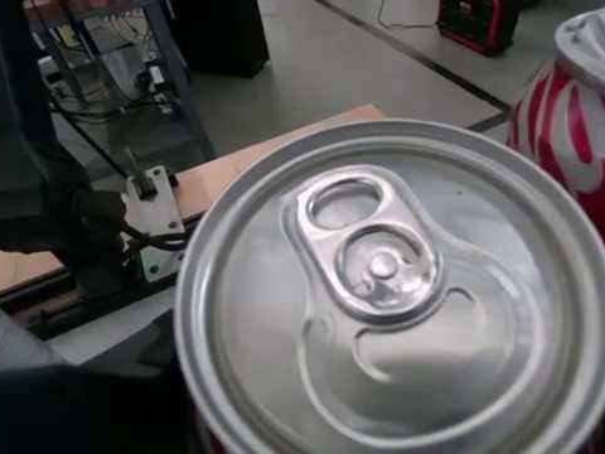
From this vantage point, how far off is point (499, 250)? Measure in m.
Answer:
0.069 m
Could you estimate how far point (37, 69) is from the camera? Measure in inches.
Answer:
13.3 in
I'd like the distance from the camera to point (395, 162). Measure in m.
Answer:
0.080 m
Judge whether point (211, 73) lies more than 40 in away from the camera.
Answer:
yes
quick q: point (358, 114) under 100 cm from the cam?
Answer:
yes
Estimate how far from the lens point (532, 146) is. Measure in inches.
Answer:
3.9 in
